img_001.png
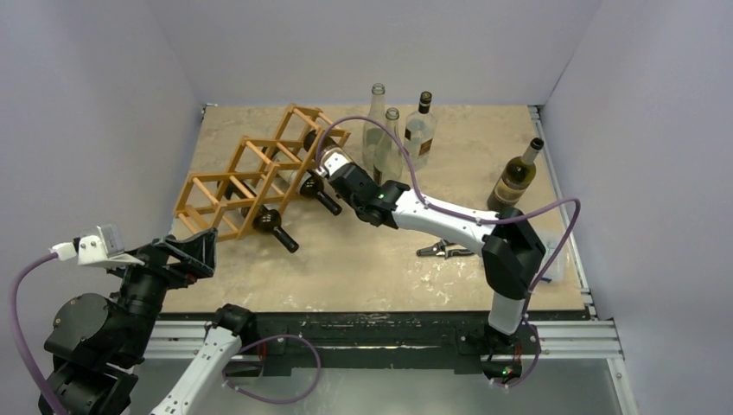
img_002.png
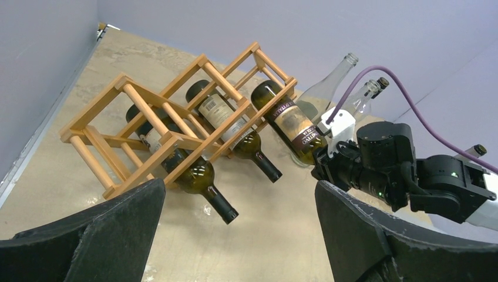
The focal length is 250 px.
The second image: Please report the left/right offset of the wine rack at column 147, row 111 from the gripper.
left by 5.3 inches

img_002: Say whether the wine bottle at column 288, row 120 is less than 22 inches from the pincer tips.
yep

